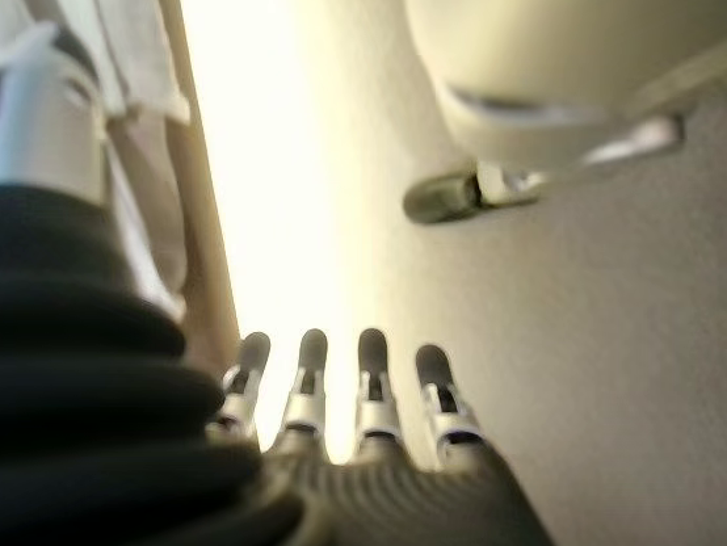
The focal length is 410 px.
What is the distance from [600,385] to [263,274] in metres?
0.488

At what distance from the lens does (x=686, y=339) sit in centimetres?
59.3

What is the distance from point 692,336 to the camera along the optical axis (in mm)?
593

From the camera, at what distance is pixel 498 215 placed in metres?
0.602

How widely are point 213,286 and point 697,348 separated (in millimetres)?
626

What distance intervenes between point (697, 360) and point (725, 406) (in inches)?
2.62

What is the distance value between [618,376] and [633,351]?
0.038 metres

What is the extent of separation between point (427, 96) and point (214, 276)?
15.58 inches

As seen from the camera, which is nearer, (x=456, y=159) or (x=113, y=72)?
(x=113, y=72)

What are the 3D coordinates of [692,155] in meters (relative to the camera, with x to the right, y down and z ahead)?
(0.433, -0.158, 0.594)

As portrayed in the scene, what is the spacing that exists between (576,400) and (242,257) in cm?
50.8

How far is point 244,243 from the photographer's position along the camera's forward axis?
2.015 ft

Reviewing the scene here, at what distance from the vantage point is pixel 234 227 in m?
0.613

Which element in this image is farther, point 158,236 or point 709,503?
point 709,503

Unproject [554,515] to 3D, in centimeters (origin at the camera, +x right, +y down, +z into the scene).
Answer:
(25.6, 32.6, 60.5)

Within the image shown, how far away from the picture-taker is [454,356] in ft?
1.980

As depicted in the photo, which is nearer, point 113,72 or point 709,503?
point 113,72

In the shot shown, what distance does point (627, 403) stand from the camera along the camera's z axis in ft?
1.952

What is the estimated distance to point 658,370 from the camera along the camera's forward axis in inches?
23.38

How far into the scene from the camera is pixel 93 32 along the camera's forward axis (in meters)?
0.384

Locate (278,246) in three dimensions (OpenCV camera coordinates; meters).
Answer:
(-0.127, -0.043, 0.615)
